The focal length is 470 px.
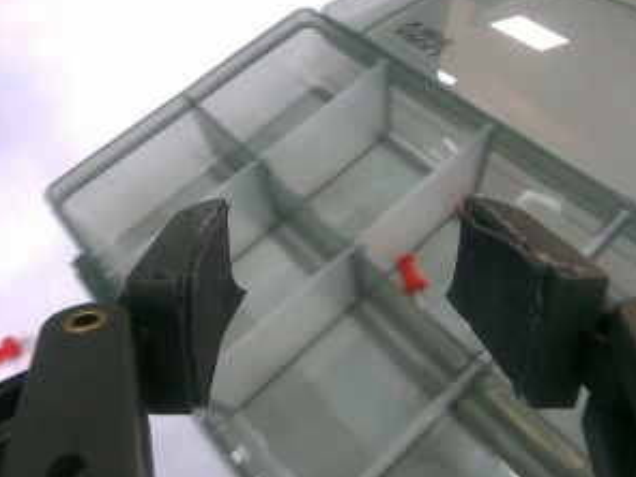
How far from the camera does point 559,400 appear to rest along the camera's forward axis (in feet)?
0.254

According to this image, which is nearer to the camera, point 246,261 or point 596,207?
point 596,207

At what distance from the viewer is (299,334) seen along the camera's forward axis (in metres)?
0.157

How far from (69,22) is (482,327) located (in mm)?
310

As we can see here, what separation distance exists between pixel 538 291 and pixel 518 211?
2.4cm

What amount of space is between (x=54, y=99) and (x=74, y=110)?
0.018 m

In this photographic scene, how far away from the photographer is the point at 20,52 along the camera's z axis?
11.08 inches

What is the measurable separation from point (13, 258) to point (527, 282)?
217 mm

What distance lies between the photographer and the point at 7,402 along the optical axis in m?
0.064

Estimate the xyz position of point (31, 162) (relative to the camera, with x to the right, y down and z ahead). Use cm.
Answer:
(-14.7, -3.9, 23.6)

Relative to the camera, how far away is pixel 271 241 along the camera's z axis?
19.3cm

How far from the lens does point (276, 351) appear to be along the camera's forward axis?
0.500 feet

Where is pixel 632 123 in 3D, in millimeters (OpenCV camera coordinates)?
(131, -48, 196)

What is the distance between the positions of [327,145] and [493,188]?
69 mm

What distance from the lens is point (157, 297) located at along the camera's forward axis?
0.071m

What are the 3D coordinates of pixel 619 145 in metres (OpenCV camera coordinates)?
(0.123, -0.038, 0.192)

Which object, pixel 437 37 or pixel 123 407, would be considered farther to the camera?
pixel 437 37

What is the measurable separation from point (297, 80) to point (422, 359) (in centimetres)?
13.7

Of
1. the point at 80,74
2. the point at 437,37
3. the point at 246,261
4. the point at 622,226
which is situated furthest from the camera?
the point at 80,74

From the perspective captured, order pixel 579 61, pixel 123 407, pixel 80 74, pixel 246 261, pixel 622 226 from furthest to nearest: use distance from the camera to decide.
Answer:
pixel 80 74
pixel 579 61
pixel 246 261
pixel 622 226
pixel 123 407

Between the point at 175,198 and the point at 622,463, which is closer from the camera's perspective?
the point at 622,463

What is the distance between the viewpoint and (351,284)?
6.24 inches

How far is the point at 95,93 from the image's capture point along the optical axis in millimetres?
254
